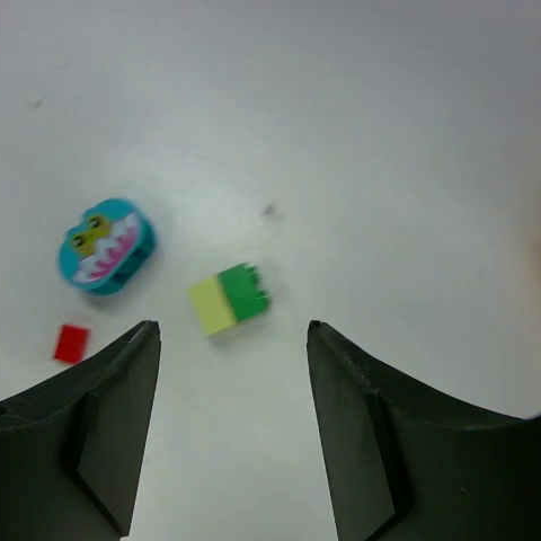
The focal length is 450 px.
If the pale yellow-green brick at (209, 299) is struck on the side facing away from the tiny red brick at (73, 337), which way does it get knocked from the camera's view, right or left?
left

To swap the pale yellow-green brick at (209, 299) and the tiny red brick at (73, 337), which way should someone at the camera slide the tiny red brick at (73, 337), left or right?
right

